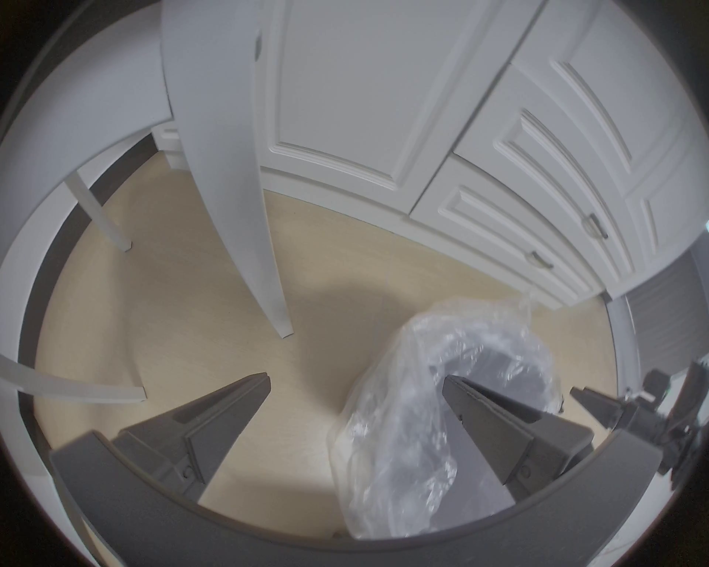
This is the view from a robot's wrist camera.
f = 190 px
Seen from the camera, the spot at pixel x=398, y=149 lies at a depth of 30cm.
A string stretched from the spot at pixel x=415, y=166 to the spot at pixel x=444, y=256 would measure 29cm.
In the comparison between the spot at pixel x=444, y=256 and the spot at pixel x=287, y=289, the closer to the camera is the spot at pixel x=287, y=289.
The depth of the spot at pixel x=461, y=287 is 49cm.
In this image, the depth of the spot at pixel x=292, y=435 is roughly 27cm.
The distance separating the spot at pixel x=292, y=435 and the spot at pixel x=398, y=149 is roughly 54cm.
Relative to the camera, the spot at pixel x=188, y=244 sits at a depth of 36cm.
The spot at pixel x=415, y=166 sits 32cm from the camera.
